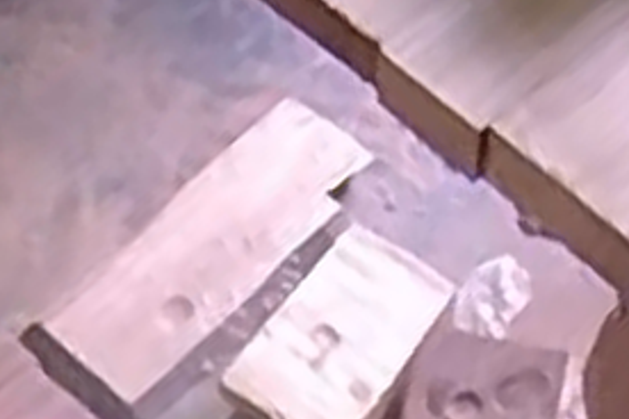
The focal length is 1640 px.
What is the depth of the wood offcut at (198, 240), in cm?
142.4
